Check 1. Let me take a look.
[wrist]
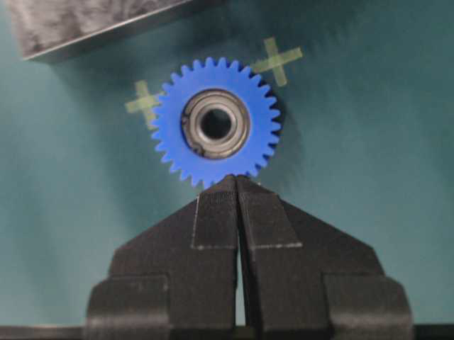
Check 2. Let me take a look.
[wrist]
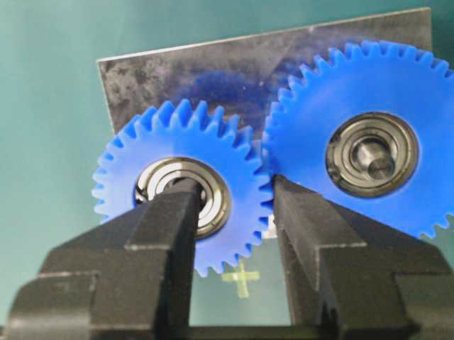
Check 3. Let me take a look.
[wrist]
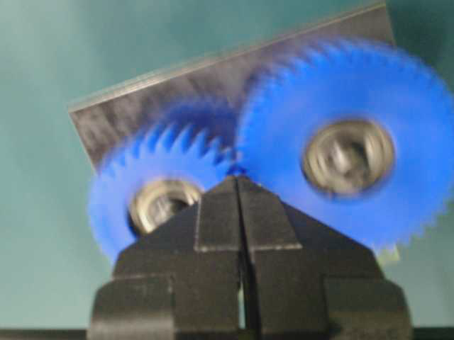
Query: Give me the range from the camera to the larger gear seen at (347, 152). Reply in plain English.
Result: The camera is 17 cm from the larger gear seen at (347, 152).
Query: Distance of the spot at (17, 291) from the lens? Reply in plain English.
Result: About 27 cm from the camera.
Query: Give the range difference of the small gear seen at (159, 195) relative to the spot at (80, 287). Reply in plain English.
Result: Around -9 cm, I think.
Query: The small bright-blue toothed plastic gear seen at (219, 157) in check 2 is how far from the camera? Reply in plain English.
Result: Maybe 18 cm.
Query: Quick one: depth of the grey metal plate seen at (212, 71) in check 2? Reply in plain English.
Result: Roughly 21 cm from the viewpoint.
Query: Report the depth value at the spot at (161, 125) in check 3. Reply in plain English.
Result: 21 cm, roughly.
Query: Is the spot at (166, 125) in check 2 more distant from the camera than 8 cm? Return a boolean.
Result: true
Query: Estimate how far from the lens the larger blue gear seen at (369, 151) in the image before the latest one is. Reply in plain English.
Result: It's 16 cm away.
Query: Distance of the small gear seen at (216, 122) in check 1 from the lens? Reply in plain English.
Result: Estimated at 23 cm.
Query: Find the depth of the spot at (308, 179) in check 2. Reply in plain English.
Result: 18 cm, roughly.
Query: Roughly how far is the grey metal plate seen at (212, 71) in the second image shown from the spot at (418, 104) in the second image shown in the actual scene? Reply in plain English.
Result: About 9 cm, straight-line.
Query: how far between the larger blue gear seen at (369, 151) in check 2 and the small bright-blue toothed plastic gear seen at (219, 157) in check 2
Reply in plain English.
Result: Roughly 6 cm in a straight line.
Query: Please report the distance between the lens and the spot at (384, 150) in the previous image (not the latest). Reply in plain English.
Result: Close to 16 cm.
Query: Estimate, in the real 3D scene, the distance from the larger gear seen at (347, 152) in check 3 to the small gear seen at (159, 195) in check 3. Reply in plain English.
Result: roughly 7 cm
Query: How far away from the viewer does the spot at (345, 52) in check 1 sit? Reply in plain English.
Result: It's about 22 cm away.
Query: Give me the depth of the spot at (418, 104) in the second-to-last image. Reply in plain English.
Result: The spot at (418, 104) in the second-to-last image sits about 16 cm away.
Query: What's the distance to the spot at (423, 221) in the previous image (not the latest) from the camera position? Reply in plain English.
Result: 18 cm.
